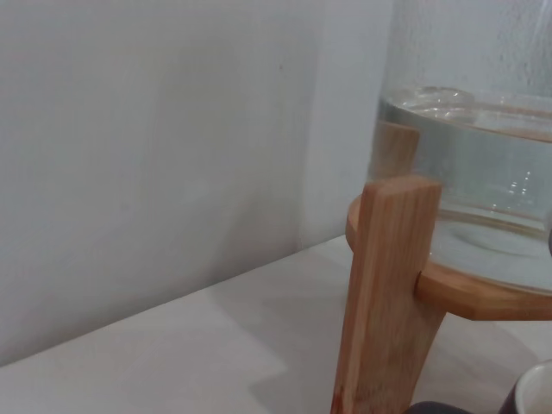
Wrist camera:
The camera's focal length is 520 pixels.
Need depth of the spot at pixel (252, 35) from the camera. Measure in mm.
Approx. 367 mm
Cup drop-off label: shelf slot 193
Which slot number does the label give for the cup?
The label gives slot 193 for the cup.
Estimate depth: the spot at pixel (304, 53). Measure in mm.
Approx. 410 mm
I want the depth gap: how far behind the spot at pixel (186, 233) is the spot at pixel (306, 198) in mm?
Approx. 91 mm
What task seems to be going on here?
The task isn't clear from this photo, but it may involve getting liquid from the clear container into a cup.
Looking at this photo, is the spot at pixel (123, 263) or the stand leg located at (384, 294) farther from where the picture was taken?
The spot at pixel (123, 263)
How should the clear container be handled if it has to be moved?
Keep it upright and move it slowly.
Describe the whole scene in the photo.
A clear container partly filled with clear liquid sits in a wooden stand on a pale surface, next to a plain light wall. The rim of what looks like a cup and a dark rounded shape show at the bottom right edge.
